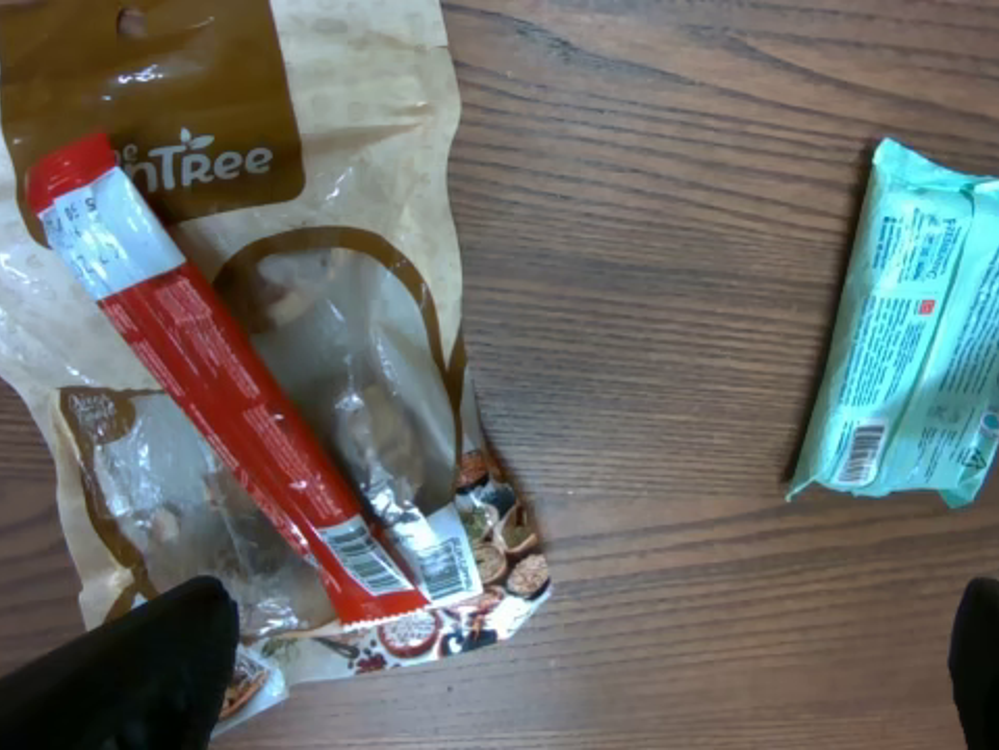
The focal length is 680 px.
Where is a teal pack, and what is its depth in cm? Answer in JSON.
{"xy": [970, 240], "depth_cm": 21.6}
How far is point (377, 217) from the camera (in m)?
0.189
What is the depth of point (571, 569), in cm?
26.8
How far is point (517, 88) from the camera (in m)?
0.200
